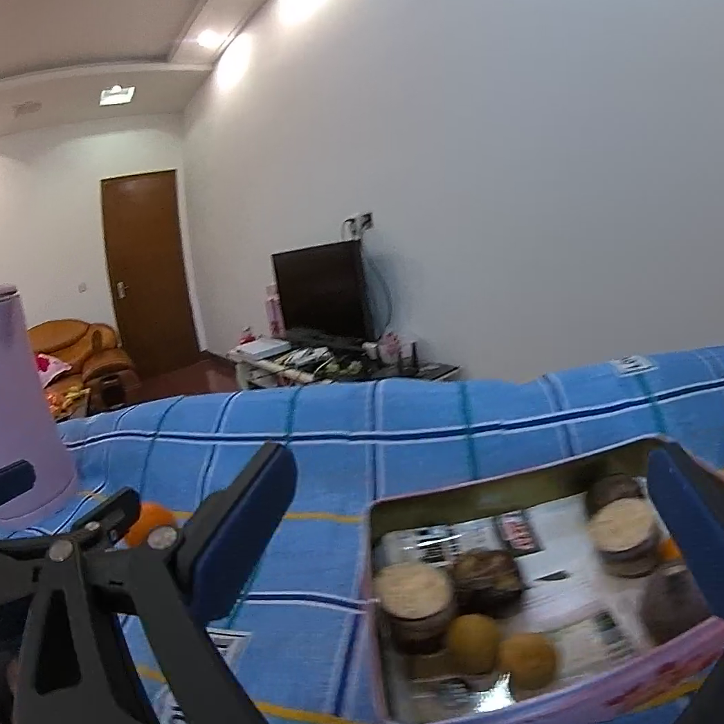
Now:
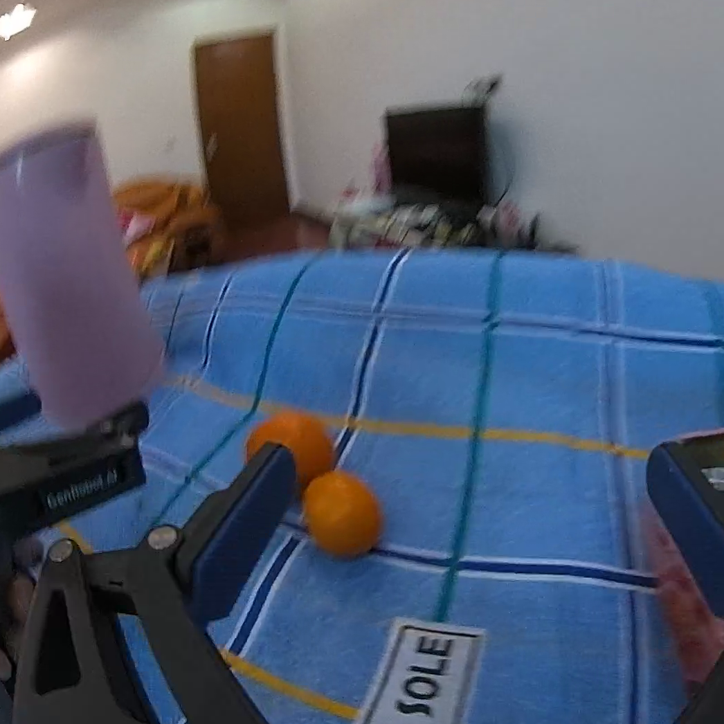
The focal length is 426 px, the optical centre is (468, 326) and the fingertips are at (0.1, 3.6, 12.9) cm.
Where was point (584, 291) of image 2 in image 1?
[356, 407]
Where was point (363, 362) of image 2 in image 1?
[204, 472]
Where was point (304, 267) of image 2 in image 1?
[171, 405]
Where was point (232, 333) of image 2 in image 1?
[121, 458]
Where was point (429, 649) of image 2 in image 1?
[218, 644]
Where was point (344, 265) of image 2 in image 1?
[197, 401]
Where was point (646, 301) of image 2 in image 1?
[401, 408]
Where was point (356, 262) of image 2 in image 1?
[205, 399]
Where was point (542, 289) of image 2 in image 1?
[325, 409]
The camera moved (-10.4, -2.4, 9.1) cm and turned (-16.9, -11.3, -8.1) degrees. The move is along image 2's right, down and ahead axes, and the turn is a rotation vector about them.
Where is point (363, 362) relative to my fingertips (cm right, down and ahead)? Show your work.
Match in image 1: (204, 472)
Lens distortion: too large to triangulate
Depth ≈ 27.2 cm
Right of the camera ≈ -6.9 cm
Down from the camera ≈ 2.4 cm
From the fingertips = (right, down, depth) - fingertips = (-6.9, 2.4, 27.2) - (0.1, 3.6, 12.9) = (-7.0, -1.2, 14.3) cm
Between the fingers? no
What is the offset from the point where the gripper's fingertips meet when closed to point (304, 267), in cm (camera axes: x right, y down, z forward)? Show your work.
Match in image 1: (171, 405)
Lens distortion: too large to triangulate
Depth ≈ 32.9 cm
Right of the camera ≈ -13.5 cm
Down from the camera ≈ -4.8 cm
From the fingertips = (right, down, depth) - fingertips = (-13.5, -4.8, 32.9) - (0.1, 3.6, 12.9) = (-13.6, -8.4, 20.0) cm
Between the fingers? no
